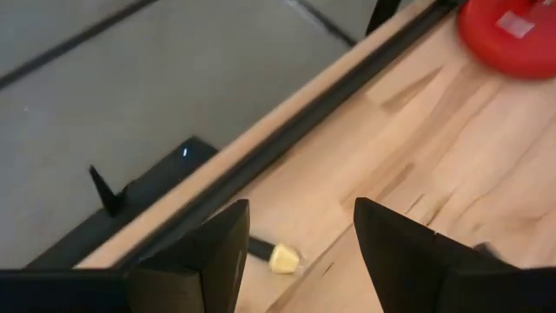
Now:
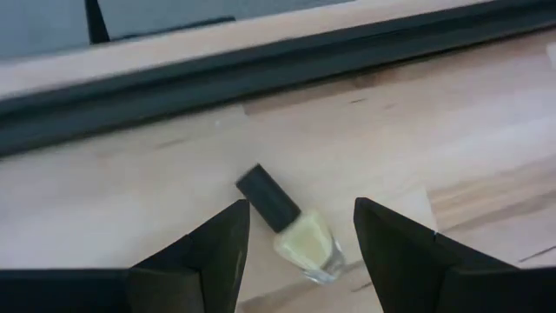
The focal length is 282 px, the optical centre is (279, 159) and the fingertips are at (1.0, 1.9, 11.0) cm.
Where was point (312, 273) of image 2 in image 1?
[294, 274]
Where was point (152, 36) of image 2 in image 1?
[167, 193]
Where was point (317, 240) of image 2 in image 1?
[288, 255]
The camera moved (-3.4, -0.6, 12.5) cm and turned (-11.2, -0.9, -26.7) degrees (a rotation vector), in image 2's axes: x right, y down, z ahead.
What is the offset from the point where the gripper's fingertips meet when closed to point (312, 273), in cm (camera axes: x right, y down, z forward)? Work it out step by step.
Same point in image 1: (294, 274)
Lens distortion: small
Without the rotation = (294, 274) rotated by (11.2, 0.9, 26.7) degrees = (259, 211)
Shift in y = 211 − 273 = -62 px
Pixels from centre = 211 − 159 = 52 px
Depth = (focal length × move down − pixels from centre × move ahead) ÷ shift = (282 × (-0.6) − 52 × 12.5) ÷ (-62) = (-169.2 − 650) ÷ (-62) = -819.2 ÷ (-62) = 13.2 cm
Right of the camera = (x − centre x) × depth ÷ focal length = (312 − 279) × 13.2 ÷ 282 = 1.5 cm
Down from the camera = (y − centre y) × depth ÷ focal length = (273 − 159) × 13.2 ÷ 282 = 5.3 cm
Offset = (right, down, depth) − fingertips = (1.5, 5.3, 13.2) − (1.0, 1.9, 11.0) = (0.5, 3.4, 2.2) cm
Between the fingers? no
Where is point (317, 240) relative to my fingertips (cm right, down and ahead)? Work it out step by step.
Same point in image 1: (288, 255)
Lens distortion: small
Without the rotation = (288, 255) rotated by (11.2, 0.9, 26.7) degrees = (262, 194)
Shift in x = 262 − 317 = -55 px
Pixels from centre = 262 − 279 = -17 px
Depth = (focal length × move right − pixels from centre × move ahead) ÷ shift = (282 × (-3.4) − (-17) × 12.5) ÷ (-55) = (-958.8 − (-212.5)) ÷ (-55) = -746.3 ÷ (-55) = 13.6 cm
Right of the camera = (x − centre x) × depth ÷ focal length = (317 − 279) × 13.6 ÷ 282 = 1.8 cm
Down from the camera = (y − centre y) × depth ÷ focal length = (240 − 159) × 13.6 ÷ 282 = 3.9 cm
Offset = (right, down, depth) − fingertips = (1.8, 3.9, 13.6) − (1.0, 1.9, 11.0) = (0.8, 2.0, 2.6) cm
Between the fingers? no
